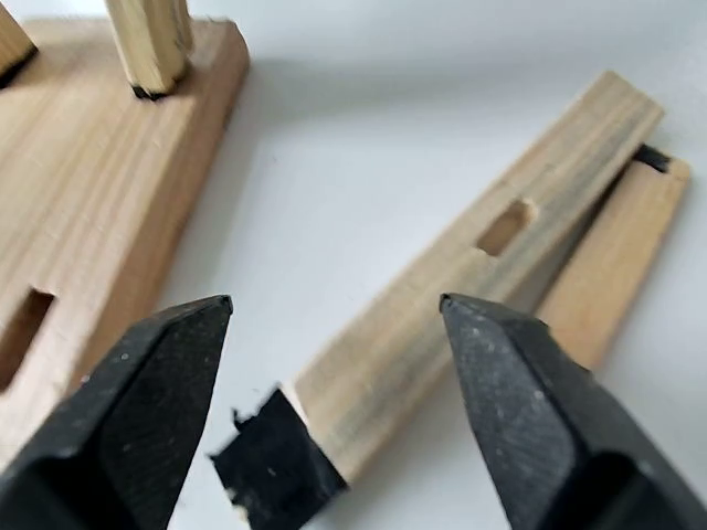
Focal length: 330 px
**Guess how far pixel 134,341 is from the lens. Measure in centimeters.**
6.5 cm.

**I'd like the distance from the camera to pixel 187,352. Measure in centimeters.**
7.4 cm.

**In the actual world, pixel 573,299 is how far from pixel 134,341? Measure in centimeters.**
13.5 cm.

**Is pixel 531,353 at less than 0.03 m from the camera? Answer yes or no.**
No.

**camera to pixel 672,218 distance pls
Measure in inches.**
5.6 in.

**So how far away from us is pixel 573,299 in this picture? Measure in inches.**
4.8 in.

